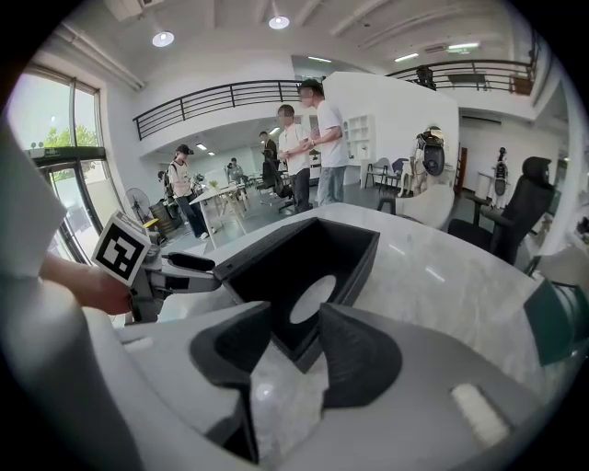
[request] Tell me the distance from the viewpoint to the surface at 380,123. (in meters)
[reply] Its depth is about 2.543 m.
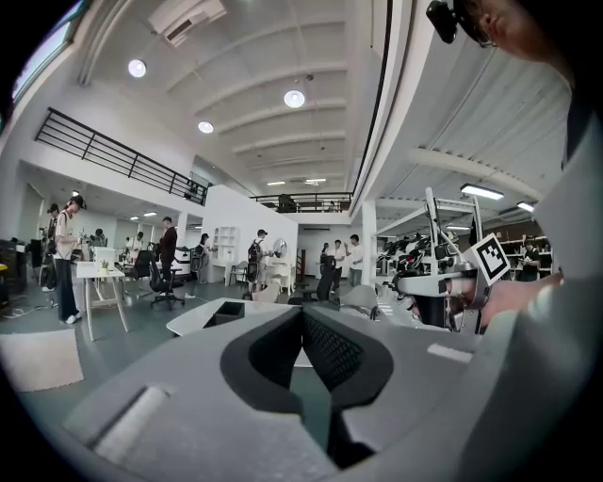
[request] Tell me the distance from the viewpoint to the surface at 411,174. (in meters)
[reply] Its depth is about 2.103 m.
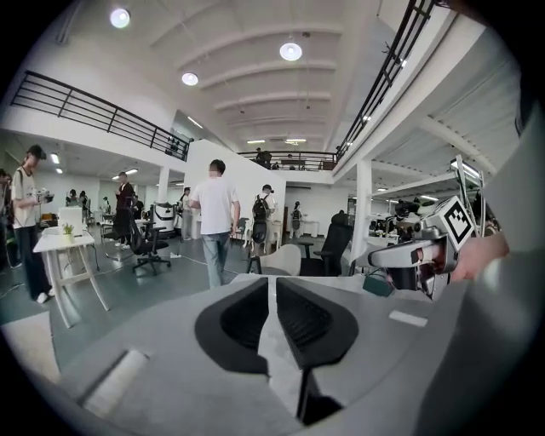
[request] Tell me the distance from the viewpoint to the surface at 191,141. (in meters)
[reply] Its depth is about 4.643 m.
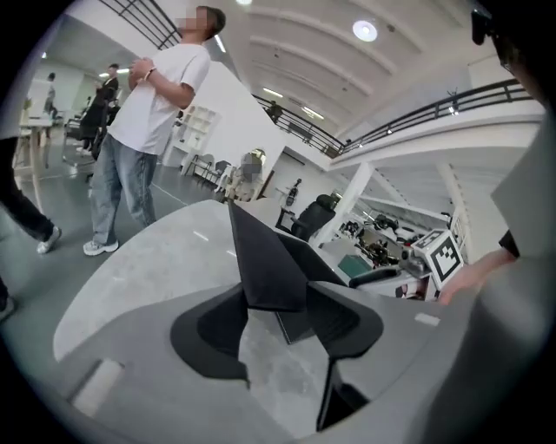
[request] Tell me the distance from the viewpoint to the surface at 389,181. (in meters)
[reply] Its depth is about 2.909 m.
